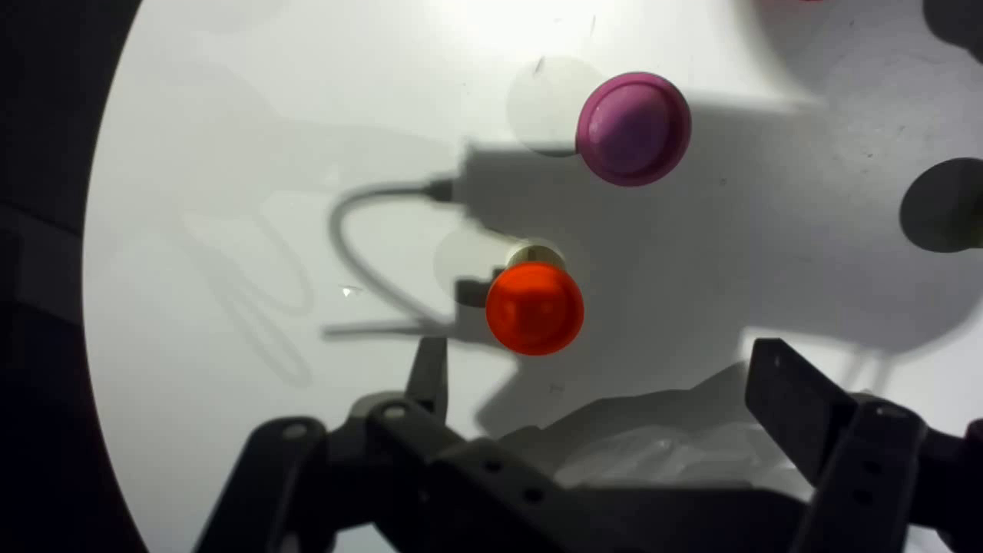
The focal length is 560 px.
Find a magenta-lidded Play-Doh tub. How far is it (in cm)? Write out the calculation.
Position in the image: (634, 129)
Edge pixels: (608, 181), (660, 76)
Size in the image = sqrt((660 - 608)^2 + (181 - 76)^2) = 117 px
Physical size ≈ 5.0 cm
Distance = focal length * physical size / size in the image = 560 * 5.0 / 117 = 23.9 cm
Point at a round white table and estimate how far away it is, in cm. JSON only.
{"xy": [192, 138], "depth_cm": 33.5}
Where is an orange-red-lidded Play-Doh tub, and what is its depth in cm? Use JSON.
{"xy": [534, 309], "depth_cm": 30.0}
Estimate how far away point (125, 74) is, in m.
0.326
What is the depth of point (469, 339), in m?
0.362
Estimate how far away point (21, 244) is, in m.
1.042
